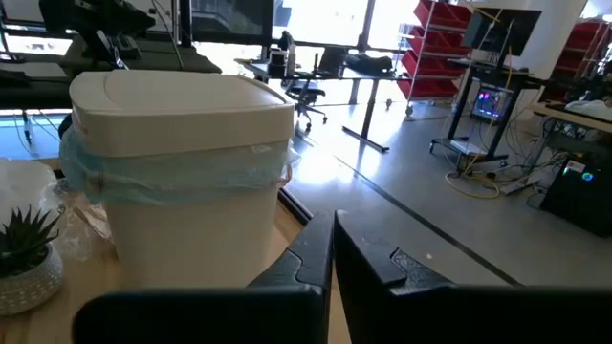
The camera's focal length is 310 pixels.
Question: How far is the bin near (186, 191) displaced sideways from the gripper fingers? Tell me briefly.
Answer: I'd say 13.3 cm to the left.

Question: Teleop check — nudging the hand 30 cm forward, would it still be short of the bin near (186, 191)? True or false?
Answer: false

